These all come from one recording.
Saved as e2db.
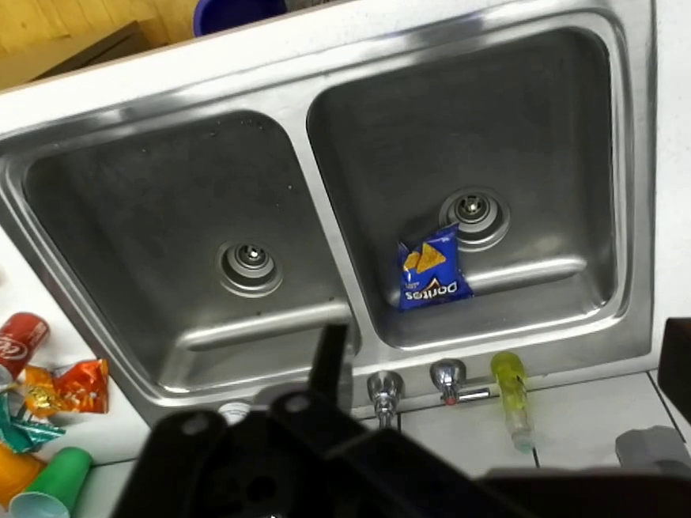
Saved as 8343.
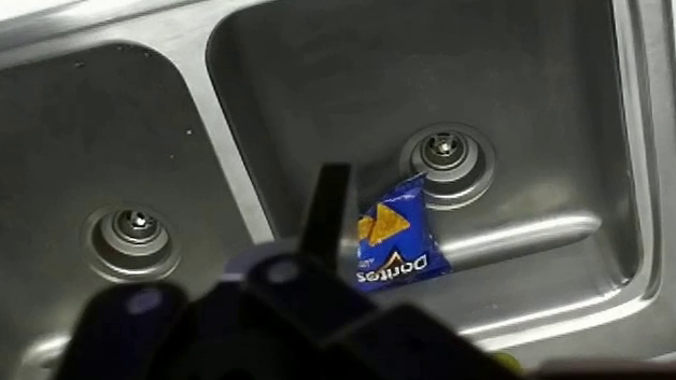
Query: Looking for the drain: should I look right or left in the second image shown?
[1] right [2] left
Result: 1
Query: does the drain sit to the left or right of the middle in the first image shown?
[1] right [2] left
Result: 1
